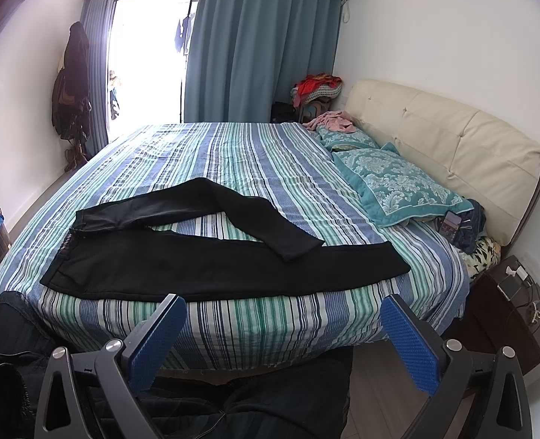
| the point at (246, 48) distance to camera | 1.99 metres |
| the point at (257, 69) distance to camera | 2.12 metres |
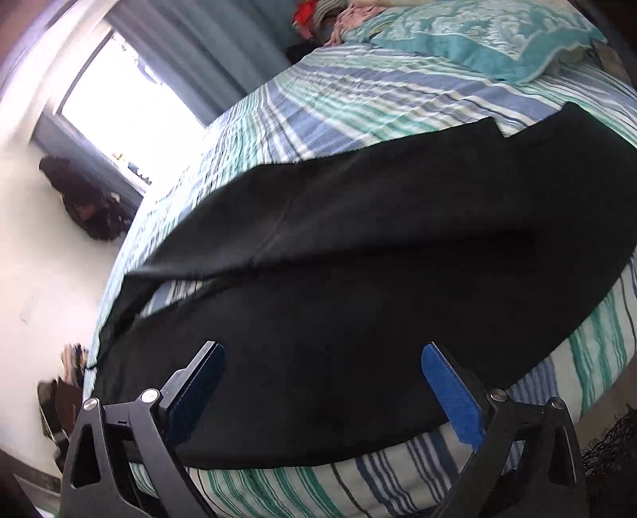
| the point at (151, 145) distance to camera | 2.33 metres |
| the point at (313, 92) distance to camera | 0.53 metres |
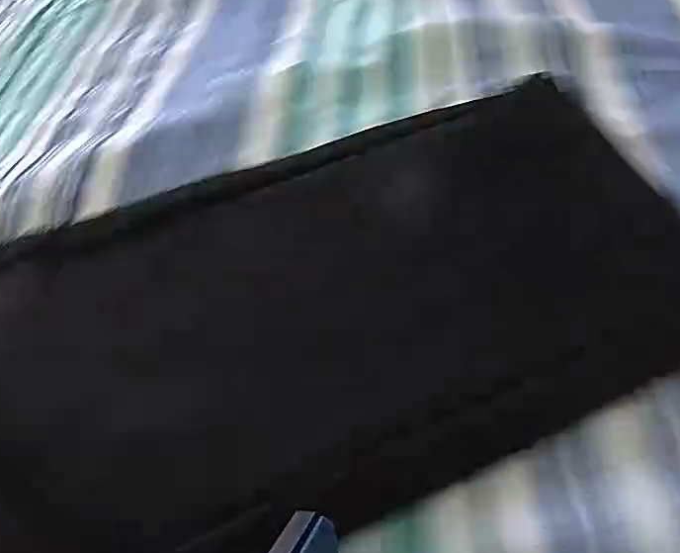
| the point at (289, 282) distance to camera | 0.17 metres |
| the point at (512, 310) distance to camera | 0.15 metres |
